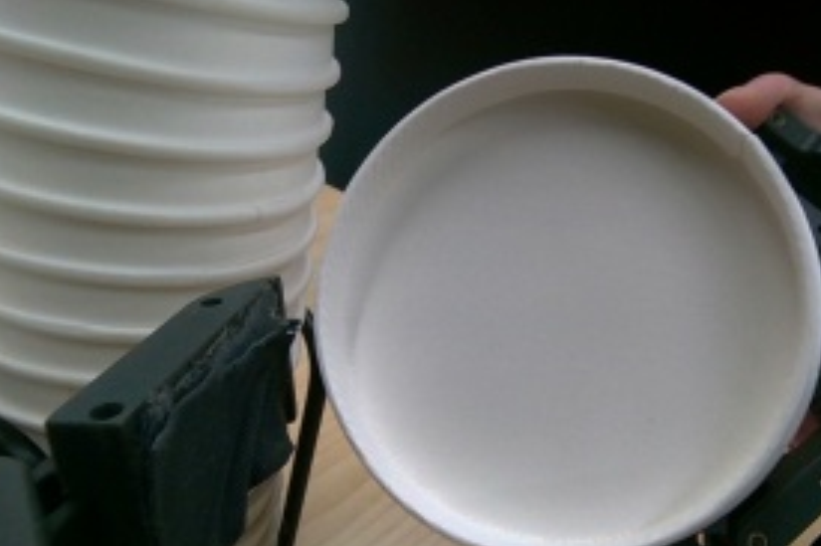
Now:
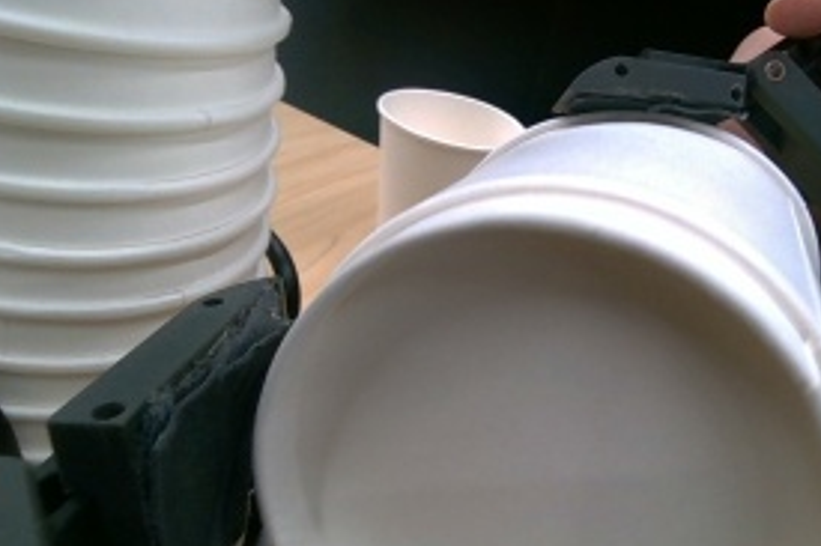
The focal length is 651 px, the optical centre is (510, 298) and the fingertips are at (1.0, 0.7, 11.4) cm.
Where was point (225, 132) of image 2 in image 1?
[271, 224]
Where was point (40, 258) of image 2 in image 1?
[104, 334]
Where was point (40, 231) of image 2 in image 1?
[108, 311]
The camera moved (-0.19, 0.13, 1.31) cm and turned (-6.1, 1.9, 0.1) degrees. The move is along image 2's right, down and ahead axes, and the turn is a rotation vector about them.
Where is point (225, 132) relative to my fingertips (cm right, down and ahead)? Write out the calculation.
Match in image 1: (271, 224)
Lens distortion: small
Without the rotation = (271, 224) rotated by (6.1, -1.9, -0.1) degrees = (241, 152)
Shift in y = 152 - 132 = 20 px
Pixels from centre = 152 - 298 = -146 px
Depth = (focal length · move down - pixels from centre · move ahead) / shift = (651 · 0.13 - (-146) · 1.31) / 20 = (84.63 - (-191.26)) / 20 = 275.89 / 20 = 13.8 cm
Right of the camera = (x - centre x) · depth / focal length = (225 - 510) · 13.8 / 651 = -6.0 cm
Down from the camera = (y - centre y) · depth / focal length = (132 - 298) · 13.8 / 651 = -3.5 cm
Offset = (right, down, depth) - fingertips = (-6.0, -3.5, 13.8) - (1.0, 0.7, 11.4) = (-7.0, -4.2, 2.4) cm
Between the fingers? no
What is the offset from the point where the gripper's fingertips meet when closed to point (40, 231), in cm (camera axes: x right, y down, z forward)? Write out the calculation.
Match in image 1: (108, 311)
Lens distortion: small
Without the rotation = (108, 311) rotated by (6.1, -1.9, -0.1) degrees = (76, 242)
Shift in x = 76 - 40 = 36 px
Pixels from centre = 76 - 510 = -434 px
Depth = (focal length · move right - pixels from centre · move ahead) / shift = (651 · (-0.19) - (-434) · 1.31) / 36 = (-123.69 - (-568.54)) / 36 = 444.85 / 36 = 12.4 cm
Right of the camera = (x - centre x) · depth / focal length = (40 - 510) · 12.4 / 651 = -9.0 cm
Down from the camera = (y - centre y) · depth / focal length = (231 - 298) · 12.4 / 651 = -1.3 cm
Offset = (right, down, depth) - fingertips = (-9.0, -1.3, 12.4) - (1.0, 0.7, 11.4) = (-10.0, -2.0, 1.0) cm
Between the fingers? no
